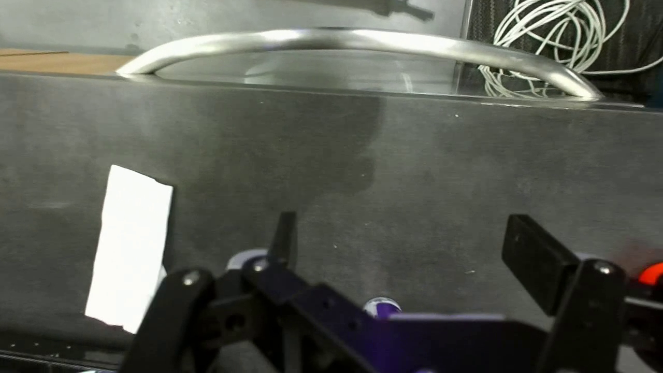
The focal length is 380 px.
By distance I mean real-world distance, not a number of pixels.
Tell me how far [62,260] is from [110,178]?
5.07 inches

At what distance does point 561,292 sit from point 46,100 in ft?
1.440

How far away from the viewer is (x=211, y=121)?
0.367 metres

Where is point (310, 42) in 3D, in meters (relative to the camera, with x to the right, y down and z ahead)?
(-0.024, -0.157, 0.411)

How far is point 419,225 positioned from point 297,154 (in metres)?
0.149

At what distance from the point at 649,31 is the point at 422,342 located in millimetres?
1401

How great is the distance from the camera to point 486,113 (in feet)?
1.171

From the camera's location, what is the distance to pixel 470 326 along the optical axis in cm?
9.3

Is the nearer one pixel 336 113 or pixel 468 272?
pixel 336 113

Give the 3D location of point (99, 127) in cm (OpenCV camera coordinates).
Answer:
(-22.8, -5.8, 37.2)

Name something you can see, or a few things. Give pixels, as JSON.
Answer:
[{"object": "bottle", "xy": [385, 308]}]

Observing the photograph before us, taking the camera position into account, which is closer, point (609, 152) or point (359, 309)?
point (359, 309)

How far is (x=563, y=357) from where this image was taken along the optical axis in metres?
0.072

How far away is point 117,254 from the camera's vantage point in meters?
0.422

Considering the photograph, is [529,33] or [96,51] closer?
[529,33]

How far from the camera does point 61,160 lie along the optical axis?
387mm

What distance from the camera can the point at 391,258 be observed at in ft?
1.378

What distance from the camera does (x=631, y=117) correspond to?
357mm
